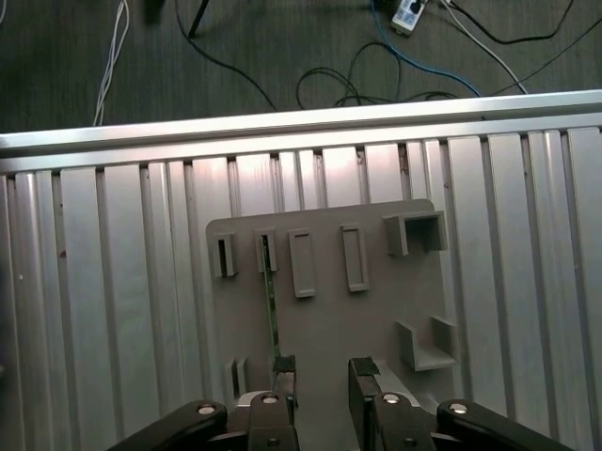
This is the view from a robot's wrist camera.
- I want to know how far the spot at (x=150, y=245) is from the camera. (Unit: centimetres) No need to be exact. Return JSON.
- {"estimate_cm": 34}
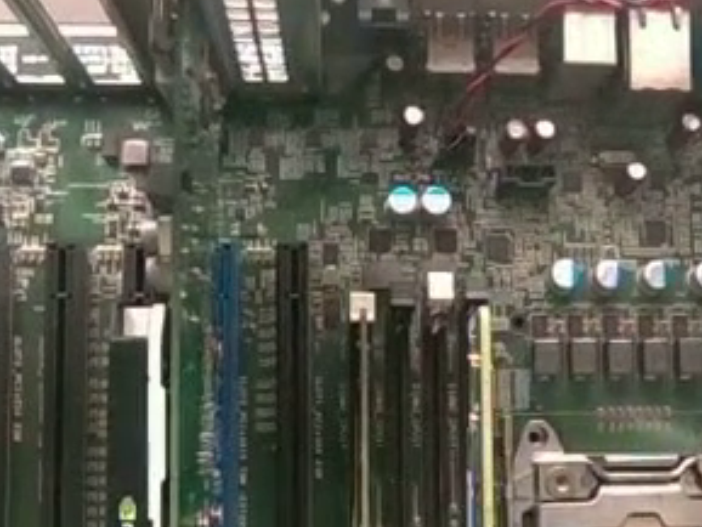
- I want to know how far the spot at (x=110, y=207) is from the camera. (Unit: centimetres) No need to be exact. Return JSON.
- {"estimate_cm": 27}
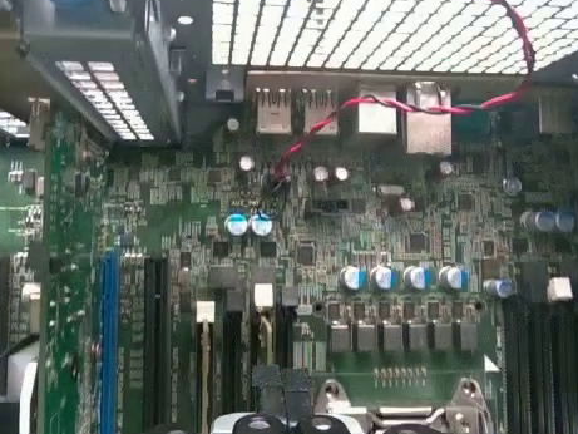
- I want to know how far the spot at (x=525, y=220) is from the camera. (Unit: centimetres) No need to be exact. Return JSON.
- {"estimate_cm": 21}
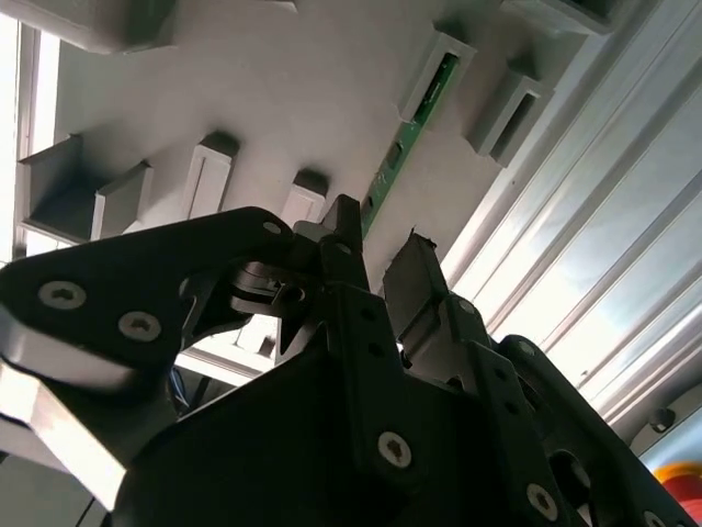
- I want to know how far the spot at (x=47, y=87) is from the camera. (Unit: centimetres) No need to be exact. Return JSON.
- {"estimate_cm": 21}
